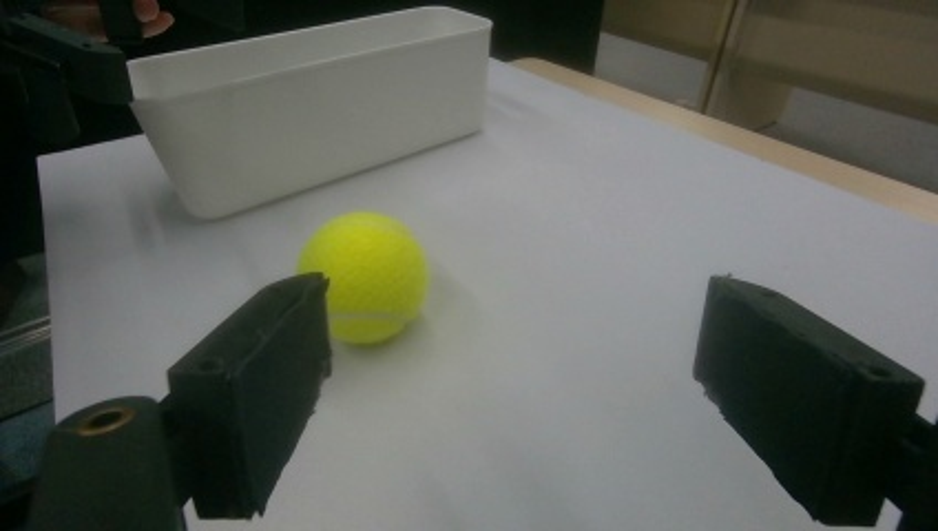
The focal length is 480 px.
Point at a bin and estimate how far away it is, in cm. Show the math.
Location: (308, 105)
Edges: (151, 142), (484, 82)
Apparent size = √((484 - 151)² + (142 - 82)²) = 338 px
True size ≈ 25.7 cm
Depth = focal length · true size / apparent size = 480 · 25.7 / 338 = 36.5 cm
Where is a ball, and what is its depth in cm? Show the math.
Location: (363, 275)
Edges: (338, 218), (399, 333)
Apparent size = √((399 - 338)² + (333 - 218)²) = 130 px
True size ≈ 6.4 cm
Depth = focal length · true size / apparent size = 480 · 6.4 / 130 = 23.6 cm
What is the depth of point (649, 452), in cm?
20.9
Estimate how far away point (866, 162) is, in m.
1.727
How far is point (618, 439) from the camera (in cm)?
21.4
